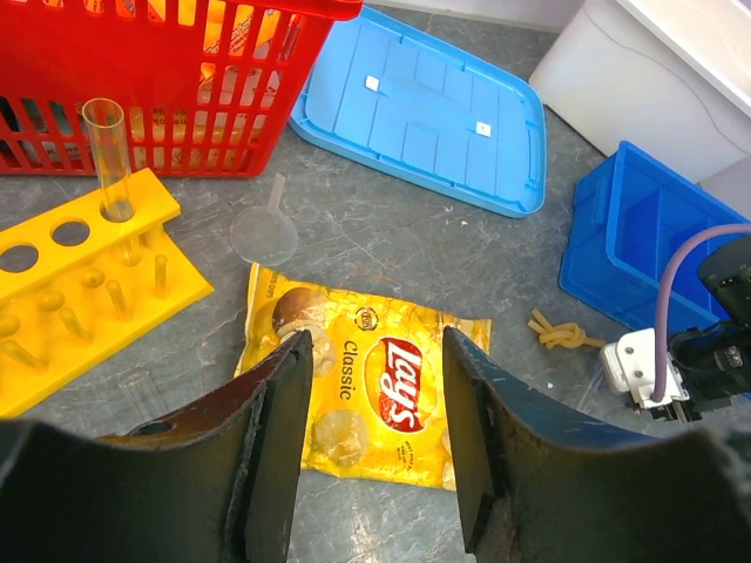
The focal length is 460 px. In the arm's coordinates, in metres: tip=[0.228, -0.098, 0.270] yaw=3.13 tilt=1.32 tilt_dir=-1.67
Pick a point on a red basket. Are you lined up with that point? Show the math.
Red basket: at (76, 52)
Where the gripper would land if it went straight down: (269, 437)
Offset right in the image ~ -0.152 m
Offset up in the image ~ 0.191 m
Image right, in the arm's axes = (cos(yaw), sin(yaw)) = (cos(3.13), sin(3.13)) = (-1.000, 0.012)
Image up, in the arm's axes = (-sin(yaw), cos(yaw)) = (-0.012, -1.000)
Move = offset right * image right + offset up * image up = -0.152 * (-1.000, 0.012) + 0.191 * (-0.012, -1.000) = (0.150, -0.193) m
New position = tip + move = (0.228, -0.098) + (0.150, -0.193) = (0.378, -0.291) m
Distance to move = sqrt(0.150**2 + (-0.193)**2) = 0.244 m
Lined up (within 0.02 m)? 0.244 >= 0.02, so no
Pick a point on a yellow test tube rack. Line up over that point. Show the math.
Yellow test tube rack: at (95, 293)
Where the gripper would land if it went straight down: (269, 437)
Offset right in the image ~ -0.145 m
Offset up in the image ~ 0.099 m
Image right, in the arm's axes = (cos(yaw), sin(yaw)) = (cos(3.13), sin(3.13)) = (-1.000, 0.012)
Image up, in the arm's axes = (-sin(yaw), cos(yaw)) = (-0.012, -1.000)
Move = offset right * image right + offset up * image up = -0.145 * (-1.000, 0.012) + 0.099 * (-0.012, -1.000) = (0.144, -0.101) m
New position = tip + move = (0.228, -0.098) + (0.144, -0.101) = (0.372, -0.199) m
Distance to move = sqrt(0.144**2 + (-0.101)**2) = 0.176 m
Already lined up (within 0.02 m)? 0.176 >= 0.02, so no
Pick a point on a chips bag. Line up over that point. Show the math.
Chips bag: at (377, 415)
Where the gripper would land if it went straight down: (269, 437)
Offset right in the image ~ 0.087 m
Offset up in the image ~ 0.020 m
Image right, in the arm's axes = (cos(yaw), sin(yaw)) = (cos(3.13), sin(3.13)) = (-1.000, 0.012)
Image up, in the arm's axes = (-sin(yaw), cos(yaw)) = (-0.012, -1.000)
Move = offset right * image right + offset up * image up = 0.087 * (-1.000, 0.012) + 0.020 * (-0.012, -1.000) = (-0.087, -0.019) m
New position = tip + move = (0.228, -0.098) + (-0.087, -0.019) = (0.141, -0.117) m
Distance to move = sqrt((-0.087)**2 + (-0.019)**2) = 0.089 m
Already lined up (within 0.02 m)? 0.089 >= 0.02, so no
